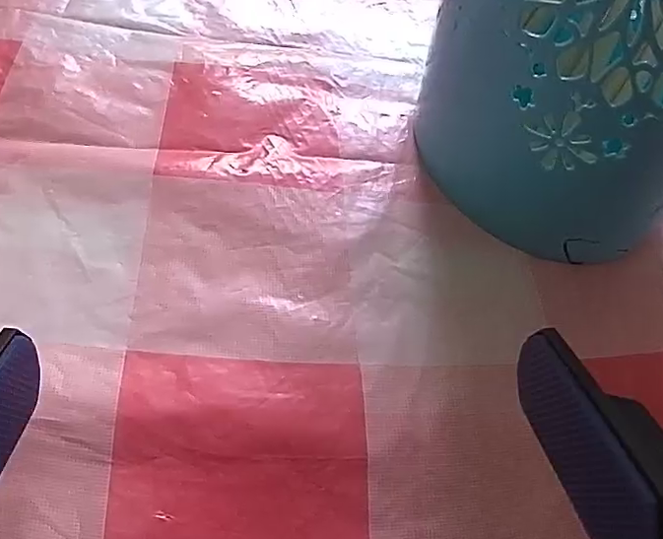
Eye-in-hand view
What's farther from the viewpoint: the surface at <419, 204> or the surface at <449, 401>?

surface at <419, 204>

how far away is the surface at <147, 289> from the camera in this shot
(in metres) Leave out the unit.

0.149

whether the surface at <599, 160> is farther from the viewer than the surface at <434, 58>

No

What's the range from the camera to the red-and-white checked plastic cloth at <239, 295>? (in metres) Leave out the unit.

0.155

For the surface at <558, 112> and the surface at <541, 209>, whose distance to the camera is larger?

surface at <541, 209>

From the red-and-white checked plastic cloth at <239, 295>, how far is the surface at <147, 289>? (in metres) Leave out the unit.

0.024

